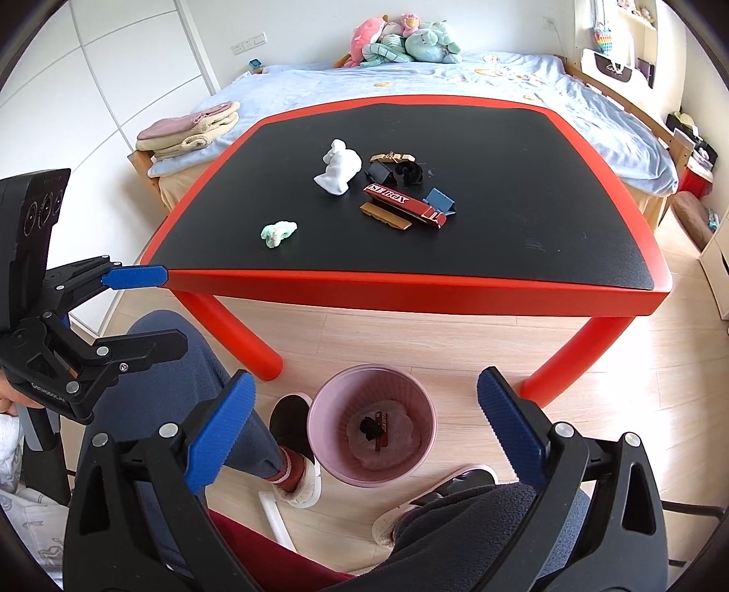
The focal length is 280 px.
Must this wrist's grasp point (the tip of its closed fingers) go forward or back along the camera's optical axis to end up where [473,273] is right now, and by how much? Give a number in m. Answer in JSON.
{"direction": "forward", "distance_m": 0.090}

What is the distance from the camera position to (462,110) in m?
0.423

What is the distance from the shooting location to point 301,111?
1.814ft

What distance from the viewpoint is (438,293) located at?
22.9cm

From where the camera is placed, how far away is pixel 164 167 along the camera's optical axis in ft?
2.521

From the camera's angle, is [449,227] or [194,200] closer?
[449,227]

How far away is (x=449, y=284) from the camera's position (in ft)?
0.722

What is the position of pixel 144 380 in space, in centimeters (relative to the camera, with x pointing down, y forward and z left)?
(8.0, 19.7, 20.7)

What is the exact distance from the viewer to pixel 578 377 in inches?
14.73

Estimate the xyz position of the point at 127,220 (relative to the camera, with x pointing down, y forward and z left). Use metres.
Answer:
(-0.402, 1.073, 1.272)

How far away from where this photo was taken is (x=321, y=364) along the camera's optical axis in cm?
70.5

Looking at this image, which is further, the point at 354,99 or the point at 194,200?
the point at 354,99

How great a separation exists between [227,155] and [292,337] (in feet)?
1.649

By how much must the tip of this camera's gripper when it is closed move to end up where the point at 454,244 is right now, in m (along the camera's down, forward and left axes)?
(-0.082, 0.111, -0.081)

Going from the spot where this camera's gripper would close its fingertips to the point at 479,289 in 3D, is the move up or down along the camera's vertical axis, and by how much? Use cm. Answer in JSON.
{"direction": "up", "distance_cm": 4.1}

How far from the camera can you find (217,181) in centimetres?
41.9

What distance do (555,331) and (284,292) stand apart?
27.66 inches

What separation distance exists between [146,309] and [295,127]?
39.69 inches

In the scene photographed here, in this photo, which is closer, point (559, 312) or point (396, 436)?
point (559, 312)

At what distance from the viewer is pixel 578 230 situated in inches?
8.81

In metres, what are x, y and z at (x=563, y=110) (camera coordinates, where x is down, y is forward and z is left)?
(-0.585, 0.572, -0.633)

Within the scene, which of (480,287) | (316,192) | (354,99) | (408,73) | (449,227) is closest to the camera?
(480,287)

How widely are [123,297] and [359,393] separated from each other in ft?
4.335

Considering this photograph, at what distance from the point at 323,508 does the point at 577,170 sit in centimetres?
79.8

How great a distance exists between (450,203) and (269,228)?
182 millimetres

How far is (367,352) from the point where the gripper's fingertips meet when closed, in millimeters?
585

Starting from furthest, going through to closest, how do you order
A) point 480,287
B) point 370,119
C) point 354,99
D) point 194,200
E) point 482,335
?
point 482,335 > point 354,99 > point 370,119 > point 194,200 > point 480,287
